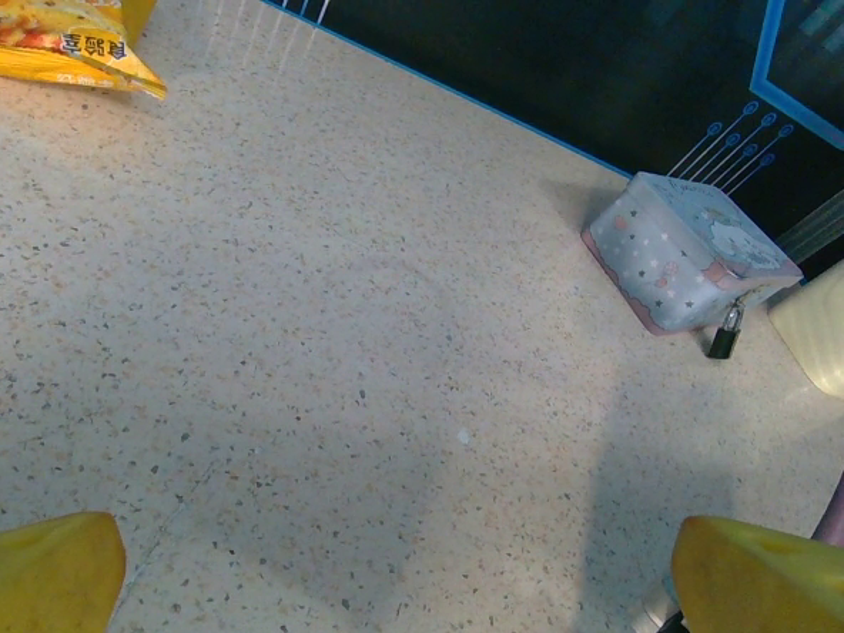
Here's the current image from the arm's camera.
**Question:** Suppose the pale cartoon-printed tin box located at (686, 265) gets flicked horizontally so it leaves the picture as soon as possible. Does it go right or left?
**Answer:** right

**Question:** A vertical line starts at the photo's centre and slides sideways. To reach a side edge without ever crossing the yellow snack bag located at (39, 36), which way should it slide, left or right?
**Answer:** right

